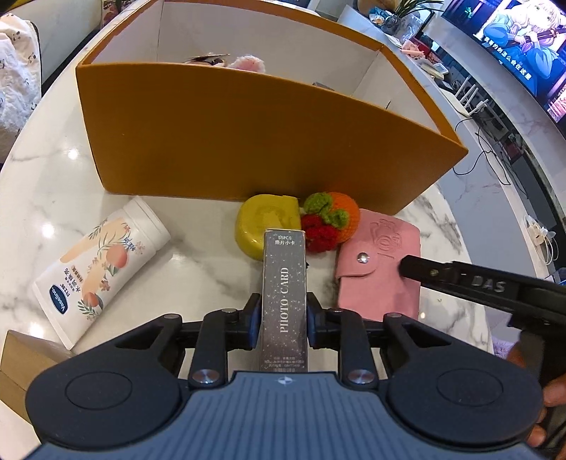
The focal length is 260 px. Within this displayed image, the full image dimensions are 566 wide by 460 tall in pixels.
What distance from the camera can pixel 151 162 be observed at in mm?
163

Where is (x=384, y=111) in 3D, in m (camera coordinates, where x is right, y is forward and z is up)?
(0.066, 0.149, 0.081)

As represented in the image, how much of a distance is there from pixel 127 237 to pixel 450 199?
4.255 feet

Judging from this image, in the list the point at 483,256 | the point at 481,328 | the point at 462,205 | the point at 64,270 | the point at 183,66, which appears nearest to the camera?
the point at 183,66

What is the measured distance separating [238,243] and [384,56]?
31.7 cm

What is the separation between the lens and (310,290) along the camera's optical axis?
0.689 feet

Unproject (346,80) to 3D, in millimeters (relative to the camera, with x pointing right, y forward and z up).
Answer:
(93, 334, 231)

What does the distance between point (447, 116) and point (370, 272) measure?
1276 mm

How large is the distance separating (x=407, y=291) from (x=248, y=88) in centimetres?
20.3

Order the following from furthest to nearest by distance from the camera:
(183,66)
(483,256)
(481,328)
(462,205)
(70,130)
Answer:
(462,205) → (483,256) → (481,328) → (70,130) → (183,66)

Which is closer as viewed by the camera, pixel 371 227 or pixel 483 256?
pixel 371 227

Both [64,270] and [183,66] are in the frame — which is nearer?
[183,66]

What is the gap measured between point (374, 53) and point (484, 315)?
39.7 cm

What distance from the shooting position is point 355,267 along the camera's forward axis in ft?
0.68

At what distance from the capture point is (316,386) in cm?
5.7

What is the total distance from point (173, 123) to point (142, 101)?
0.03m

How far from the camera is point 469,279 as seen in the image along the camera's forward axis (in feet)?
0.45

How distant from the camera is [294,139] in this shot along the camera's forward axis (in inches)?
6.54

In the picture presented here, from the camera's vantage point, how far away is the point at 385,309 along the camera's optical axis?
0.20m

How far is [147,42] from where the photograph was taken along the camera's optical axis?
197 mm

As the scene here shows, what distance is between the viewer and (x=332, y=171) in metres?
0.20

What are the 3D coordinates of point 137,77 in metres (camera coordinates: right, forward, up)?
(-0.076, 0.103, 0.083)

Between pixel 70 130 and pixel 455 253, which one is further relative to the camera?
pixel 455 253
